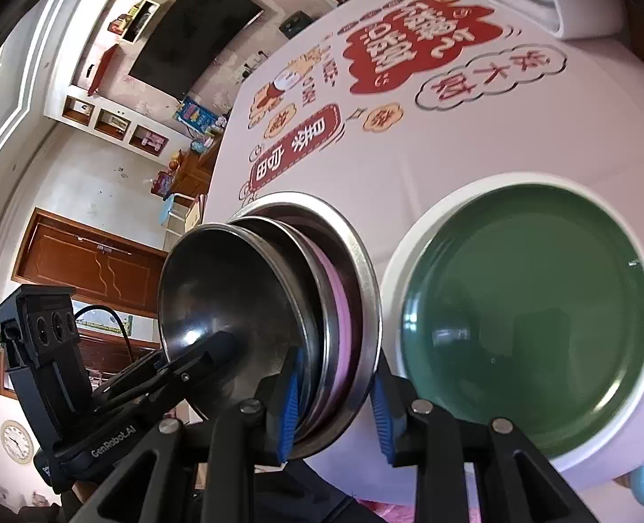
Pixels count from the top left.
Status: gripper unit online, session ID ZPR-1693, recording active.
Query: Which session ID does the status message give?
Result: ZPR-1693
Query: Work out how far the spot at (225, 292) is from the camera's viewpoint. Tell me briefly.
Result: Looks like 0.155 m.
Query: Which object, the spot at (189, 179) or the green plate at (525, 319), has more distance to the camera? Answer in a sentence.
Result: The spot at (189, 179) is deeper.
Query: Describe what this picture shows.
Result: A black gripper with blue tips is at a nested stack of mostly metal bowls beside a green dish with a white one under it, on a table with a printed cloth in a home.
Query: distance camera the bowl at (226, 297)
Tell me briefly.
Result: Roughly 0.155 m from the viewpoint.
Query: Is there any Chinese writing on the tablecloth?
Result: Yes, the tablecloth has Chinese writing on it.
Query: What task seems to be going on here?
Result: Handling or stacking dishes
